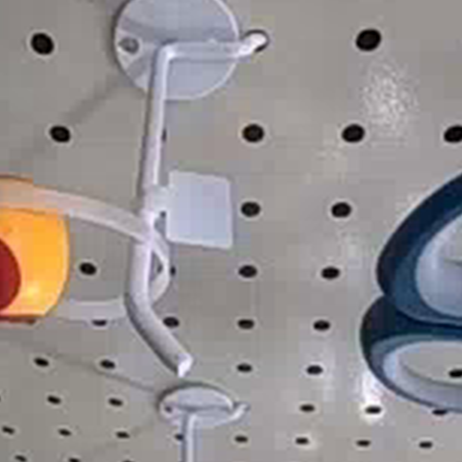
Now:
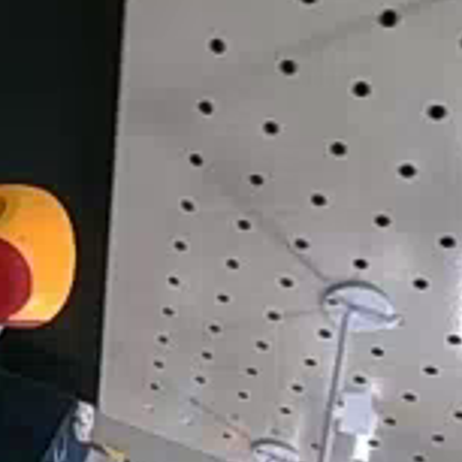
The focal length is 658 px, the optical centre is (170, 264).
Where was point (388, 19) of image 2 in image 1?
[61, 135]
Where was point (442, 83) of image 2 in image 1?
hidden
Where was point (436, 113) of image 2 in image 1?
hidden
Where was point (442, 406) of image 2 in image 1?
out of view
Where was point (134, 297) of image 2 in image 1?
out of view
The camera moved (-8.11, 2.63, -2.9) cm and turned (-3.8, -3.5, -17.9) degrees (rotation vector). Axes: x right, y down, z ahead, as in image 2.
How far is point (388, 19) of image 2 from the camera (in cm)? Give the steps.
Same point in image 1: (61, 135)
Lens distortion: small
Corrected for the turn = (61, 135) rotated by (3.8, 3.5, 17.9) degrees = (152, 69)
Shift in x = 152 - 388 = -236 px
Pixels from centre = 152 - 170 = -18 px
Depth = (focal length × move right - pixels from centre × move ahead) / shift = (658 × (-8.11) - (-18) × (-2.9)) / (-236) = (-5336.38 - 52.2) / (-236) = -5388.58 / (-236) = 22.8 cm
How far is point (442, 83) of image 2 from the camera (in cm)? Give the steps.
Same point in image 1: hidden, so can't triangulate
Estimated depth ≈ 23.4 cm
